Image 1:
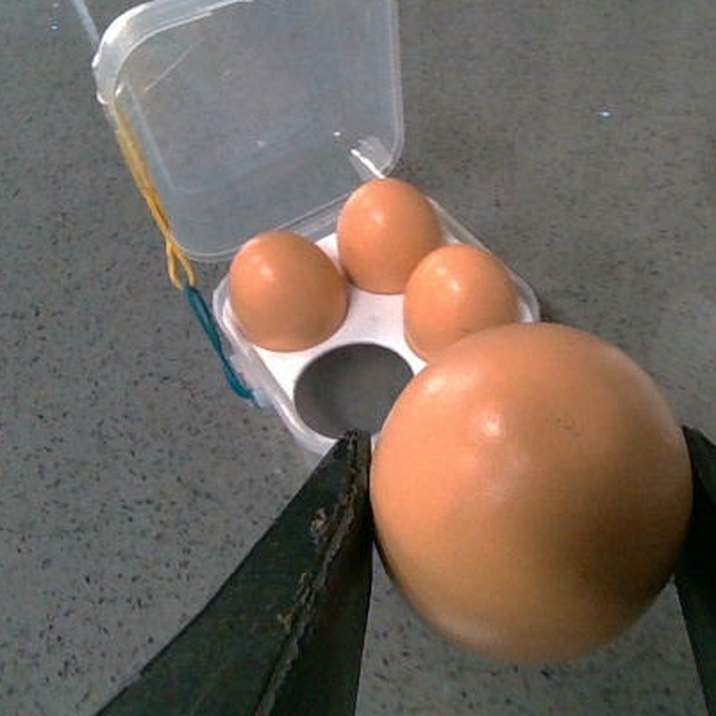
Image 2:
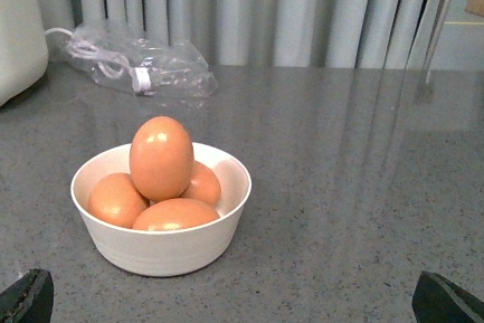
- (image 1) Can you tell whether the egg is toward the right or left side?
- right
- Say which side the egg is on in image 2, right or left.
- left
